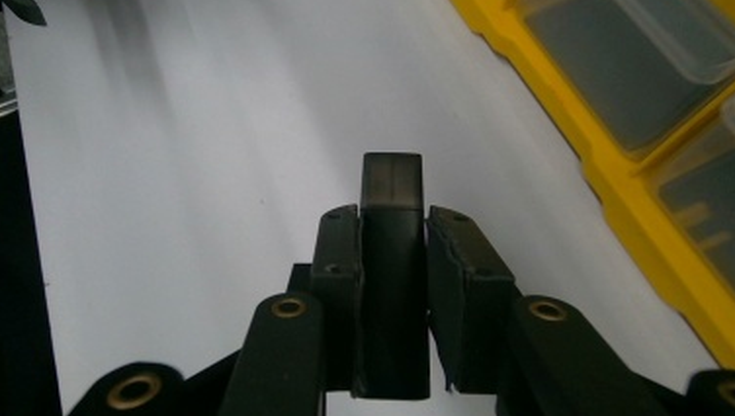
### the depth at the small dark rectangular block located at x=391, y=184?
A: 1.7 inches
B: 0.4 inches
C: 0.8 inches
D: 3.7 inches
D: 3.7 inches

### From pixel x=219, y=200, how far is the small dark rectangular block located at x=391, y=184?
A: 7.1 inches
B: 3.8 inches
A: 7.1 inches

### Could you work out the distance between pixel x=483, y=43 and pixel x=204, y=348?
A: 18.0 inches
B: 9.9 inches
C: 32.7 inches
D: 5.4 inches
B: 9.9 inches

